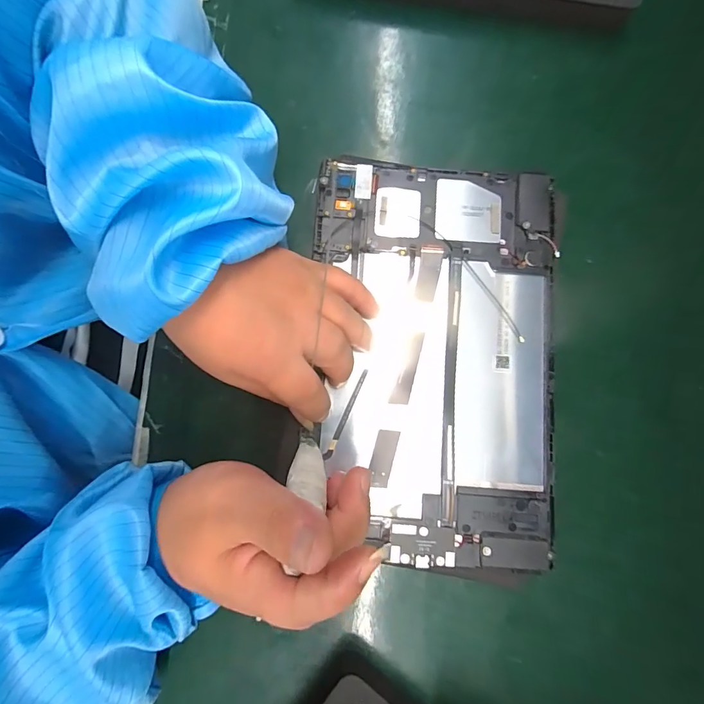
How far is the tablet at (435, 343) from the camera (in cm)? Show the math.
Endpoints: (437, 168), (427, 569)
Real span: about 24.3 cm
Apparent span = sqrt((437 - 427)^2 + (569 - 168)^2) = 401 px
Focal length: about 400 px
Distance from the camera = focal length * real span / apparent span = 400 * 24.3 / 401 = 24.2 cm
